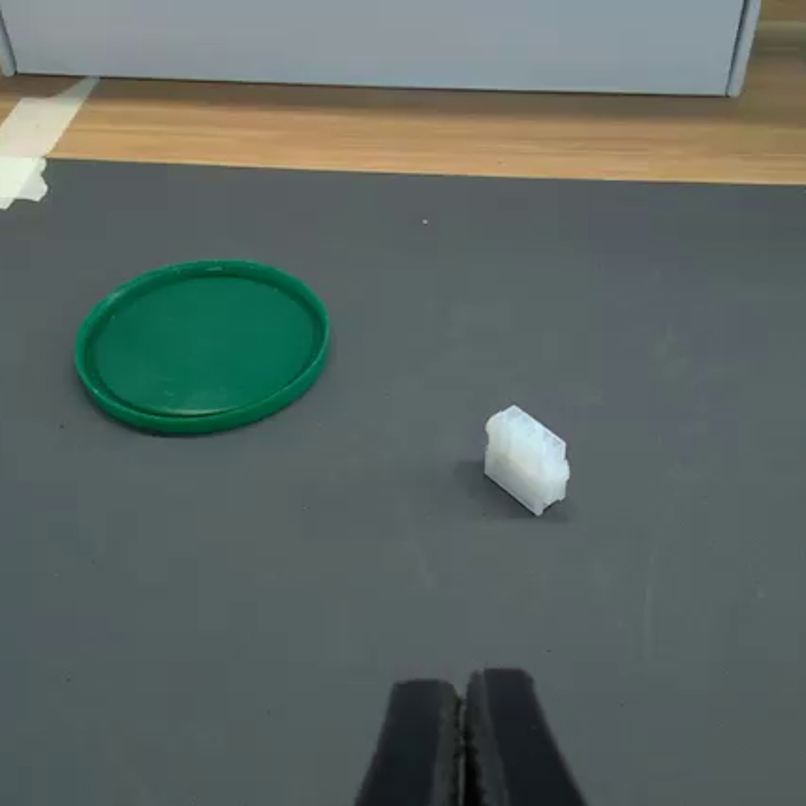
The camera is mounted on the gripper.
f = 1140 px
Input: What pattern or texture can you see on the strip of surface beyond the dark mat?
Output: Light brown wood grain
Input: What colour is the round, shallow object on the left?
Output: The round, shallow object is green.
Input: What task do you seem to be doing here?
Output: Picking up a small object, possibly to place it on the round dish
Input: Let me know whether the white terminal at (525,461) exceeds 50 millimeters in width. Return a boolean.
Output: false
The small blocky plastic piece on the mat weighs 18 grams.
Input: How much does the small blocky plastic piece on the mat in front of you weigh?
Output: It weighs 18 grams.
